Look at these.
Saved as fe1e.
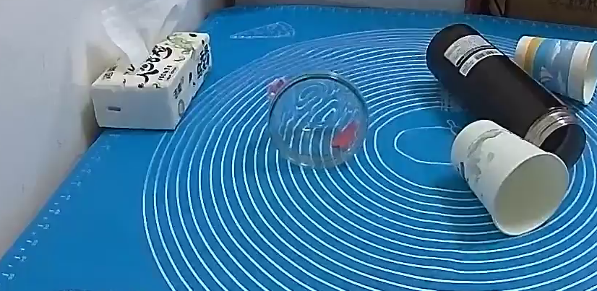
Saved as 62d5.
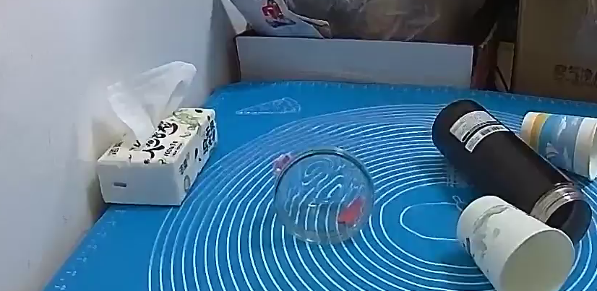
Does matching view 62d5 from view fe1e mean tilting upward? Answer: yes
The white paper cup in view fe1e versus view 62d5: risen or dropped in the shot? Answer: risen
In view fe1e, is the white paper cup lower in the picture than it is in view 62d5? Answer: no
